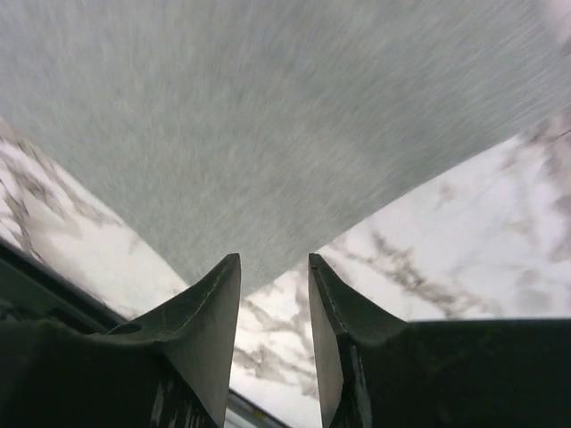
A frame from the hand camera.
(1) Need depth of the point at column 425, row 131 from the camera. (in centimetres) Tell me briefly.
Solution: It's about 18.7 centimetres away.
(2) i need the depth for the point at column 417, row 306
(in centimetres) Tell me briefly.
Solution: Maybe 25.2 centimetres.
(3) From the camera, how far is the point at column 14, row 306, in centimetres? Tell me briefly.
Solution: Maybe 29.9 centimetres.
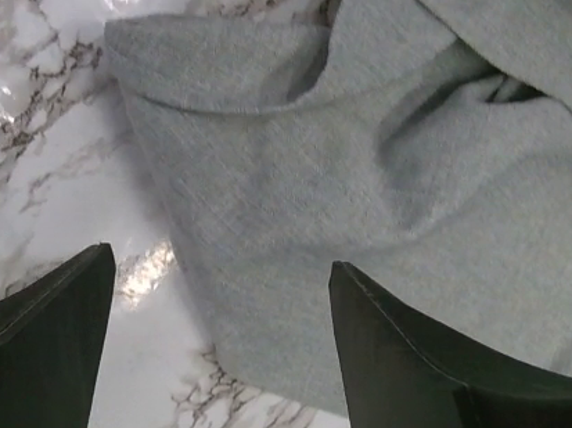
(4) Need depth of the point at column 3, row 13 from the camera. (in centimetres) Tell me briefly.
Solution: It's about 19.4 centimetres away.
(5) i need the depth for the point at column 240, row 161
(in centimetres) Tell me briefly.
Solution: Maybe 21.2 centimetres.
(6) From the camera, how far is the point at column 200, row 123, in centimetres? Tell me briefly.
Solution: Maybe 20.6 centimetres.
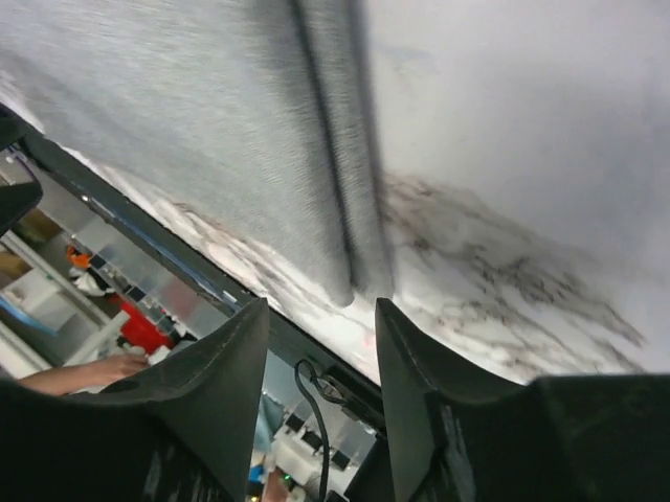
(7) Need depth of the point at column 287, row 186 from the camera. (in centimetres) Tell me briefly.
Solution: It's about 14.7 centimetres away.
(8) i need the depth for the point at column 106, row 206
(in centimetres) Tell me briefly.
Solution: Maybe 42.5 centimetres.
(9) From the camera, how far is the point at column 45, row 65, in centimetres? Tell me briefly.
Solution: Maybe 22.5 centimetres.
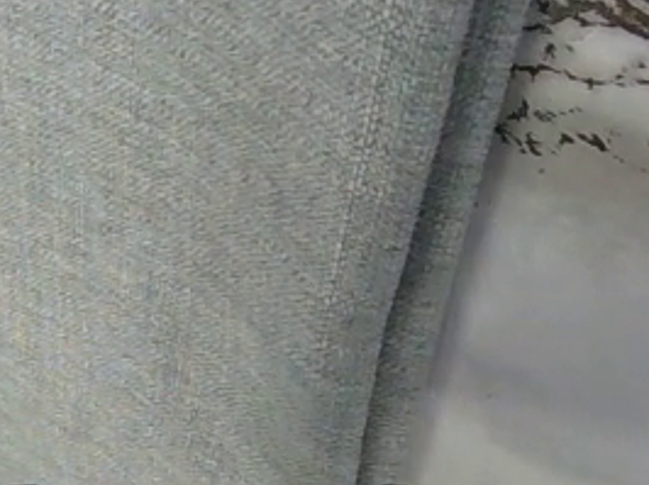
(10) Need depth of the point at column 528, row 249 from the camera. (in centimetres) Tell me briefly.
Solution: It's about 14.4 centimetres away.
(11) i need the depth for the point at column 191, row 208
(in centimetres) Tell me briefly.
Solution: Maybe 16.9 centimetres.
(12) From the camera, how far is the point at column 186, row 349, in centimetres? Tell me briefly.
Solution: Maybe 18.5 centimetres.
